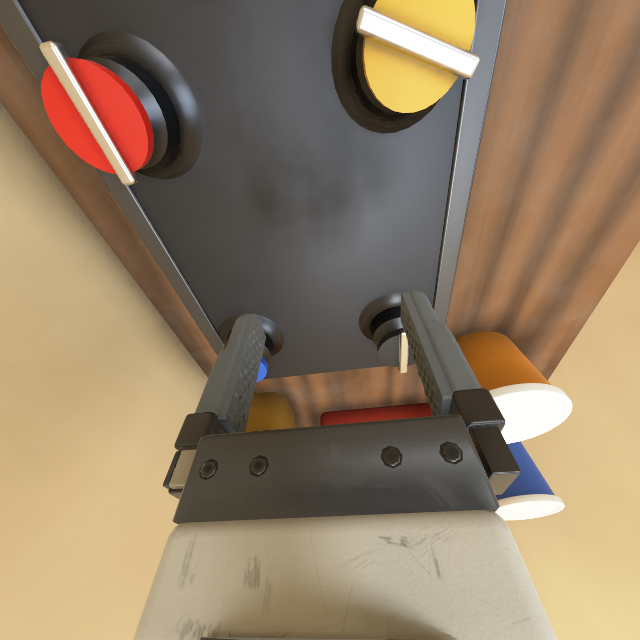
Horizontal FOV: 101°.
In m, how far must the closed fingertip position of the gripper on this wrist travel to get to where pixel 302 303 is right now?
0.109

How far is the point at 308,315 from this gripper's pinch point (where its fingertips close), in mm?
117

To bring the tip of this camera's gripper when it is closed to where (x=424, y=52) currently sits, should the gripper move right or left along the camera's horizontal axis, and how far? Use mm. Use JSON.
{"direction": "right", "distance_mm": 36}

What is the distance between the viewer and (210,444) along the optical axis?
7.0 cm

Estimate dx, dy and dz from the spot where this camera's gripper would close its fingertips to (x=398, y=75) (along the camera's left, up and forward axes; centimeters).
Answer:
(-2.8, 9.8, -2.2)

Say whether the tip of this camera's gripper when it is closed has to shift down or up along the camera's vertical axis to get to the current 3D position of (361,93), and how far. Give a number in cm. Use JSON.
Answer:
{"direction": "up", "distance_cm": 11.1}

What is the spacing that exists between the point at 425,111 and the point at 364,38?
2.35 inches

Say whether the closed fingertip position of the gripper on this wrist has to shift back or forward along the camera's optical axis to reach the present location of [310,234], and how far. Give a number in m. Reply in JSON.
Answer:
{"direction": "forward", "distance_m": 0.064}

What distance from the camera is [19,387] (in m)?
0.166

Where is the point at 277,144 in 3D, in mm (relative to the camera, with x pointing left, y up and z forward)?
(25, 105, 158)

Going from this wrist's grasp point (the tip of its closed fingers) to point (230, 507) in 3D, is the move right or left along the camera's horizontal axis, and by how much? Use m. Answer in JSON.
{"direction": "left", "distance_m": 0.024}

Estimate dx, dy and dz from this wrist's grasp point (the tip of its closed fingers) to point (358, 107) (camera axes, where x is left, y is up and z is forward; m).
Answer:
(-0.017, 0.114, 0.013)

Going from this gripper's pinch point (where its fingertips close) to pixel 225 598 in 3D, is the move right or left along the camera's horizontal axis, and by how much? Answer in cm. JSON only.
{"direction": "left", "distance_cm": 2.1}

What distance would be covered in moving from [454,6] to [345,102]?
0.059 metres

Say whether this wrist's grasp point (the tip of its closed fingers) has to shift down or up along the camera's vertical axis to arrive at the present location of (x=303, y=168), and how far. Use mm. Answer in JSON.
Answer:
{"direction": "up", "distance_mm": 93}

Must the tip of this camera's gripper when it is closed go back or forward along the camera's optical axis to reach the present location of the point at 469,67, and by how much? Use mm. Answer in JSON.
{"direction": "back", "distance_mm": 26}

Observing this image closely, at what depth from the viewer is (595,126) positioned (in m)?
0.184

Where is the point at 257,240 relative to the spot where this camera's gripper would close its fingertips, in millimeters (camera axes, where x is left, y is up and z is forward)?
(51, 58, 67)

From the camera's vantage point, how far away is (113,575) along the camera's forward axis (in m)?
0.208

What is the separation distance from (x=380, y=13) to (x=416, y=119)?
0.063m
